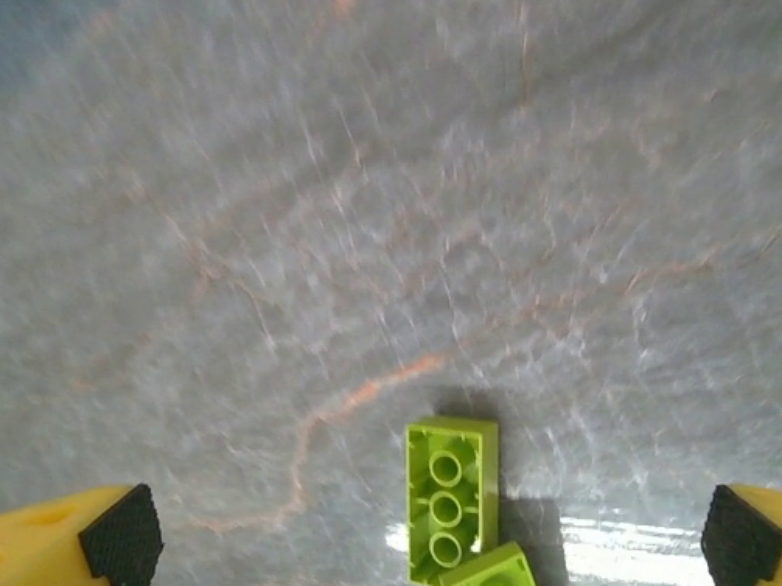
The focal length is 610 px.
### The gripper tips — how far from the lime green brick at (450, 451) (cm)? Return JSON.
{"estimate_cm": 14.3}

